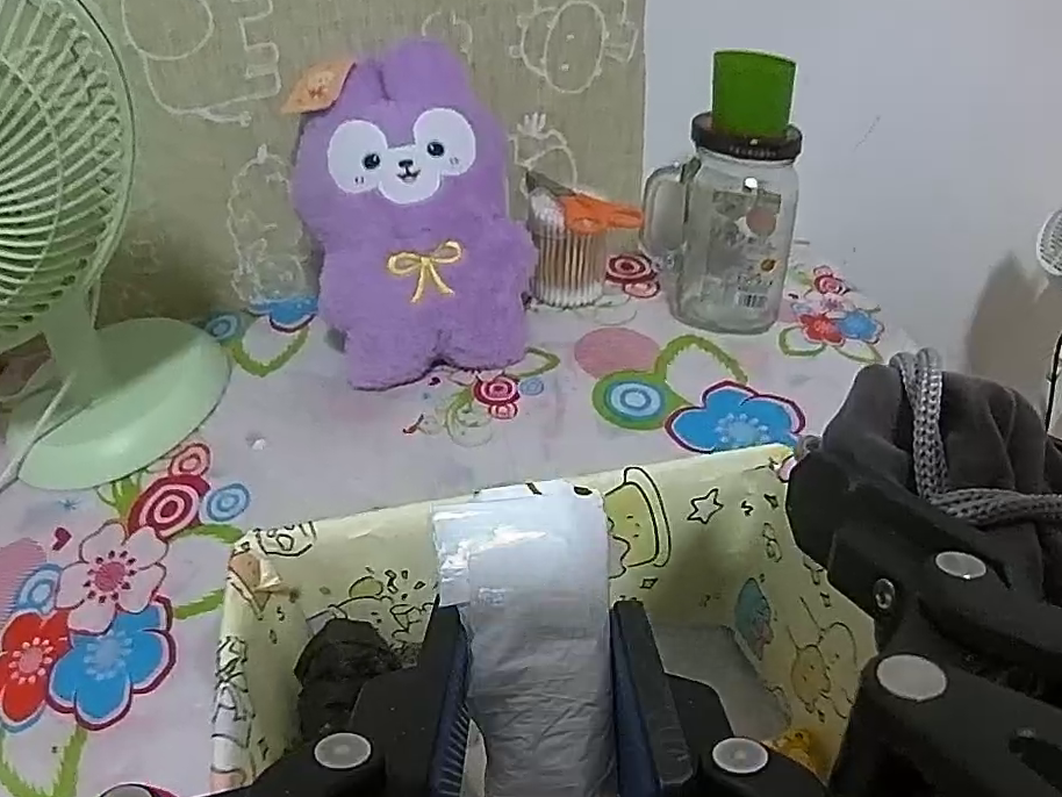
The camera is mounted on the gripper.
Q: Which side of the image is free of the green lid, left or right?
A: Left
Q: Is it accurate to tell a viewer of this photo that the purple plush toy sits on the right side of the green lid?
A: No
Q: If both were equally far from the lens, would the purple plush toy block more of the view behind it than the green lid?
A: Yes
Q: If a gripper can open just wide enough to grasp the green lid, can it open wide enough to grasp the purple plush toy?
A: No
